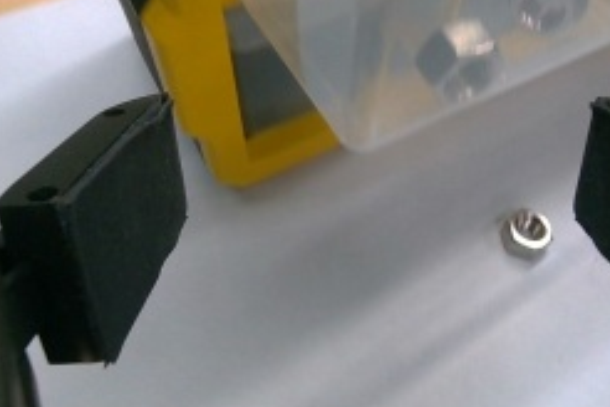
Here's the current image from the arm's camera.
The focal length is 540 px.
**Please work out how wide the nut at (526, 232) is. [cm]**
around 2.4 cm

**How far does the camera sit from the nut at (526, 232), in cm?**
around 26.2 cm

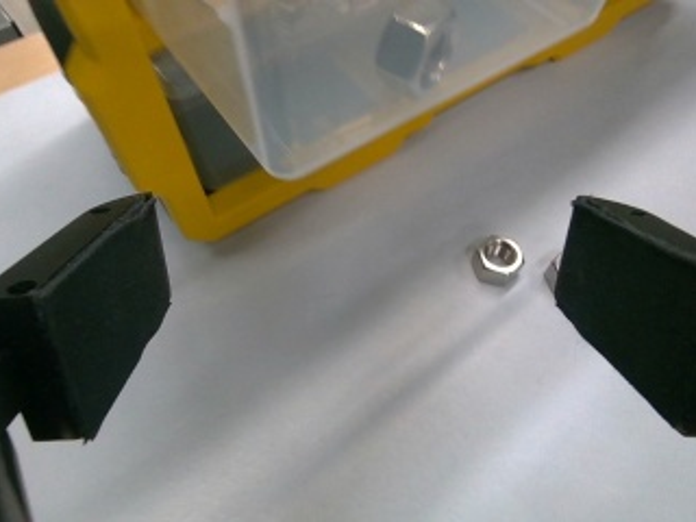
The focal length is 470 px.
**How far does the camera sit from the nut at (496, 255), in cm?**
around 23.2 cm

